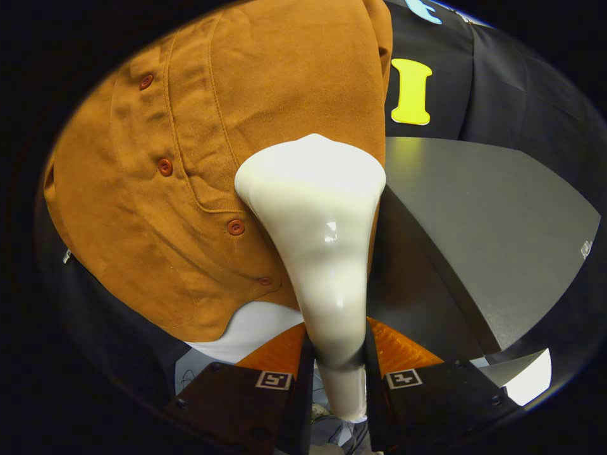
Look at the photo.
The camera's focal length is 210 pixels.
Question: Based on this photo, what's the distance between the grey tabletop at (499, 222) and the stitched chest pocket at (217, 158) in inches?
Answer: approx 8.9 in

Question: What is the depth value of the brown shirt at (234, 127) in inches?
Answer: Roughly 4.7 in from the viewpoint.

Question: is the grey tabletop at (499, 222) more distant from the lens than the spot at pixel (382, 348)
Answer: yes

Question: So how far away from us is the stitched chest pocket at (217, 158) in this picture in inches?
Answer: 5.0 in, roughly.

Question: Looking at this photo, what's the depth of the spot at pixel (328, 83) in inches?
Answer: About 4.2 in from the camera.

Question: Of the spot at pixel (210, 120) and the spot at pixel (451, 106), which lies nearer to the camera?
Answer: The spot at pixel (210, 120) is closer.

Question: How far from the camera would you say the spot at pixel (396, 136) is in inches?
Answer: 23.6 in from the camera.

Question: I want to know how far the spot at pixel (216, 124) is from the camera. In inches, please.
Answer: I'd estimate 4.6 in.

